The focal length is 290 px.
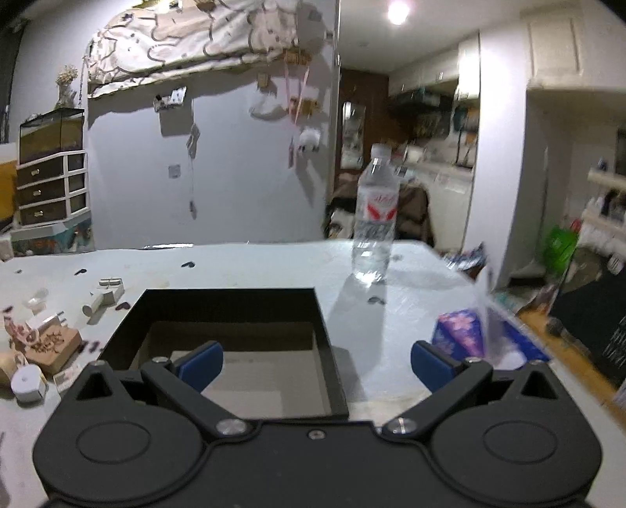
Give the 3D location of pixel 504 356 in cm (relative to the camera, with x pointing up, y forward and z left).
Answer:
(-8.1, 22.8, -17.6)

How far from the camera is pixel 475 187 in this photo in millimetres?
1673

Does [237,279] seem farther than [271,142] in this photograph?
No

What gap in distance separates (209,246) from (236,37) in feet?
3.005

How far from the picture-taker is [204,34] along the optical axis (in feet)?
2.679

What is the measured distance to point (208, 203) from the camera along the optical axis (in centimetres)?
115.4

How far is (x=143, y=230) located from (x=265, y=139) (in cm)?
67.3

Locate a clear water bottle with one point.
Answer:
(374,219)

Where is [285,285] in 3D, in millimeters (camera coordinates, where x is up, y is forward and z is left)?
(-24, 464, 55)

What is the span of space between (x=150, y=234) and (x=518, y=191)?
6.161 ft

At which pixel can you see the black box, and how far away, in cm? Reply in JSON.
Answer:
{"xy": [235, 313], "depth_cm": 31.3}

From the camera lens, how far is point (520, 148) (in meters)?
1.213

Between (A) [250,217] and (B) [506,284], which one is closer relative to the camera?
(A) [250,217]

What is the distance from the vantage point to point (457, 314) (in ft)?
0.975

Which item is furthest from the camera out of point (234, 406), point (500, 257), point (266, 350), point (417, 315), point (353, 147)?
point (353, 147)

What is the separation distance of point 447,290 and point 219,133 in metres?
1.039

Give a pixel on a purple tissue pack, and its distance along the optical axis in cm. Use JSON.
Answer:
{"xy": [470, 332], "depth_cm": 26.8}

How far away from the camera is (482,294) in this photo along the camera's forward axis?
24.4cm

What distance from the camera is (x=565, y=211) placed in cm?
135.5

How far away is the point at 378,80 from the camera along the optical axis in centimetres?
281.7
